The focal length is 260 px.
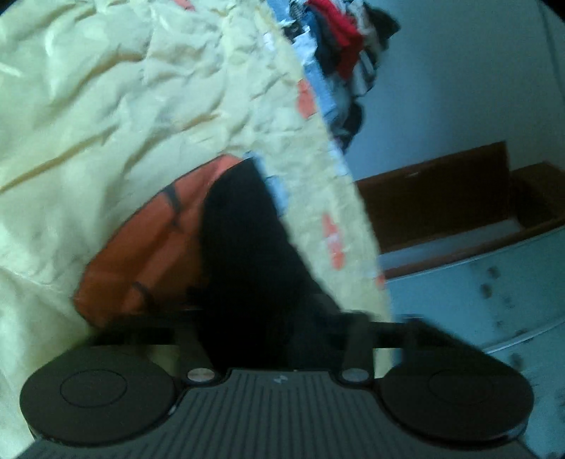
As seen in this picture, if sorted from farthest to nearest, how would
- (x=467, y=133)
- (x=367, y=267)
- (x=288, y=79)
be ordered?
1. (x=467, y=133)
2. (x=367, y=267)
3. (x=288, y=79)

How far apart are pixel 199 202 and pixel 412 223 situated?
272.7 cm

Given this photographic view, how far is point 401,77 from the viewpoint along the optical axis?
1877mm

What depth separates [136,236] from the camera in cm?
11.8

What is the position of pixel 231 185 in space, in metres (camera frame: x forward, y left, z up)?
(0.166, 0.031, 0.033)

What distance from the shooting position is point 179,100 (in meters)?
0.167

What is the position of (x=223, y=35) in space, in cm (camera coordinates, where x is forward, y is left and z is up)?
(24.7, 6.8, 24.5)

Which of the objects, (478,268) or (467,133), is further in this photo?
(467,133)

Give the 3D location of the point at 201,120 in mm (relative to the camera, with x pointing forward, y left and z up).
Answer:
(187, 61, 92)

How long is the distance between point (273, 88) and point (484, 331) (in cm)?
136.6

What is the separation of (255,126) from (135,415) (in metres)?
0.273

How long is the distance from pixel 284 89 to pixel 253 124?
0.190 meters

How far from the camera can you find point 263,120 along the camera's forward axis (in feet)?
0.949

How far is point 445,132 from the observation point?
79.39 inches

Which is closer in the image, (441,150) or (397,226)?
(441,150)

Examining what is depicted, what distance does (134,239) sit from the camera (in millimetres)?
117

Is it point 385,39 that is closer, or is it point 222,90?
point 222,90

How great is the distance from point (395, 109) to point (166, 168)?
2490 millimetres

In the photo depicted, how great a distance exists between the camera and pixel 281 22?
2.074 ft

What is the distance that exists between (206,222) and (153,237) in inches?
1.56

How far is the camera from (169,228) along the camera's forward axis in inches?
5.52

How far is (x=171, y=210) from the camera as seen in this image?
0.467 ft

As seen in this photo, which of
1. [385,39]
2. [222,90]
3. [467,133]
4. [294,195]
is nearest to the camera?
[222,90]
